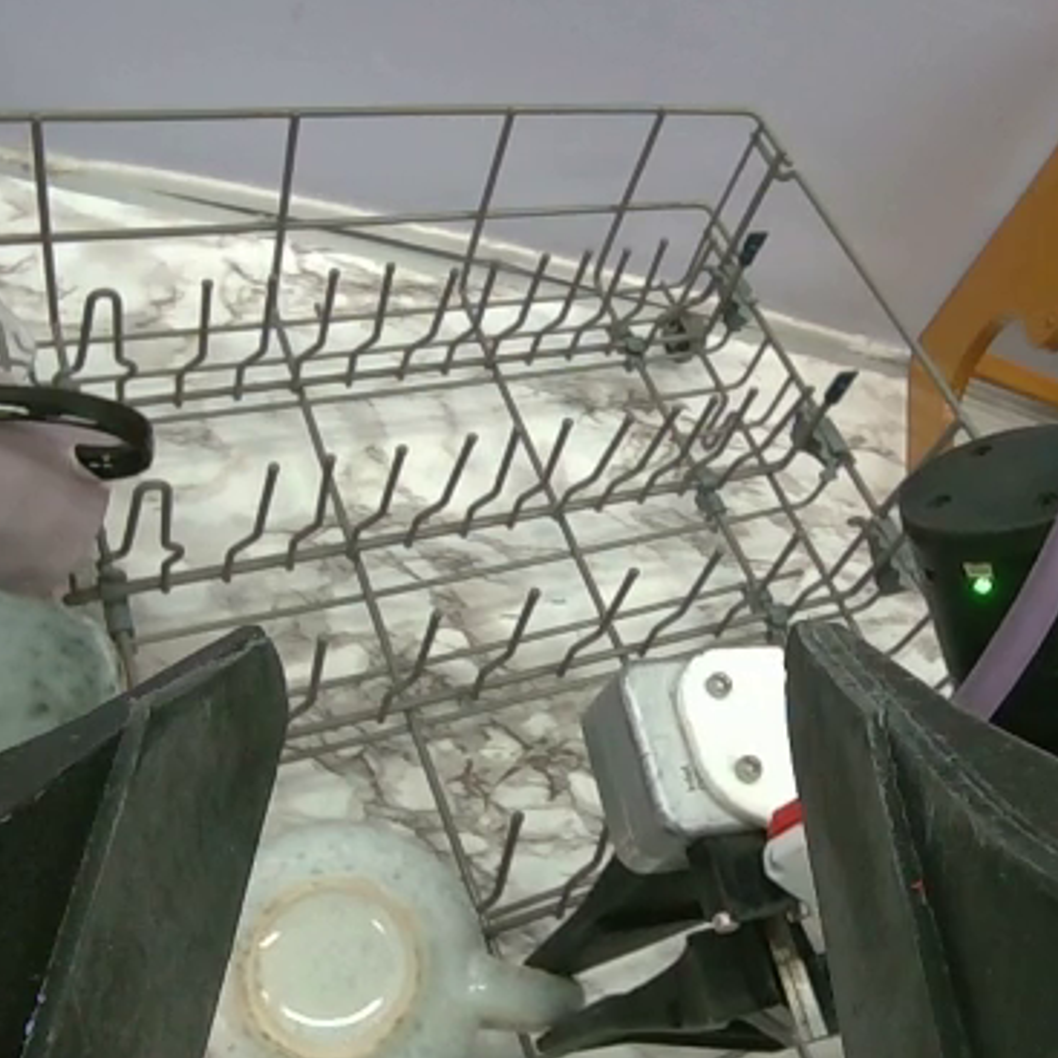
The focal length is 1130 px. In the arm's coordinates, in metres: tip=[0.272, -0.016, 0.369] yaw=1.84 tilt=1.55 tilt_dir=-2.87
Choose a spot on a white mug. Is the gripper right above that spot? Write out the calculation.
White mug: pixel (361, 984)
Spot straight below the gripper: (339, 1054)
Error right in the picture ≈ 0.003 m
Error up in the picture ≈ 0.019 m
Picture right, in the arm's axes = (cos(yaw), sin(yaw)) = (cos(1.84), sin(1.84)) = (-0.266, 0.964)
Picture up, in the arm's axes = (-sin(yaw), cos(yaw)) = (-0.964, -0.266)
Move = error right * picture right + error up * picture up = 0.003 * (-0.266, 0.964) + 0.019 * (-0.964, -0.266) = (-0.019, -0.002) m
Target = tip + move = (0.272, -0.016) + (-0.019, -0.002) = (0.253, -0.018) m
Length of the move = sqrt((-0.019)^2 + (-0.002)^2) = 0.019 m
Lined up (within 0.02 m)? 0.019 < 0.02, so yes
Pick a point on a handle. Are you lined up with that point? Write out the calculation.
Handle: pixel (514, 998)
Spot straight below the gripper: (339, 1054)
Error right in the picture ≈ 0.051 m
Error up in the picture ≈ 0.019 m
Picture right, in the arm's axes = (cos(yaw), sin(yaw)) = (cos(1.84), sin(1.84)) = (-0.266, 0.964)
Picture up, in the arm's axes = (-sin(yaw), cos(yaw)) = (-0.964, -0.266)
Move = error right * picture right + error up * picture up = 0.051 * (-0.266, 0.964) + 0.019 * (-0.964, -0.266) = (-0.032, 0.044) m
Target = tip + move = (0.272, -0.016) + (-0.032, 0.044) = (0.240, 0.028) m
Length of the move = sqrt((-0.032)^2 + 0.044^2) = 0.054 m
Lined up (within 0.02 m)? 0.054 >= 0.02, so no
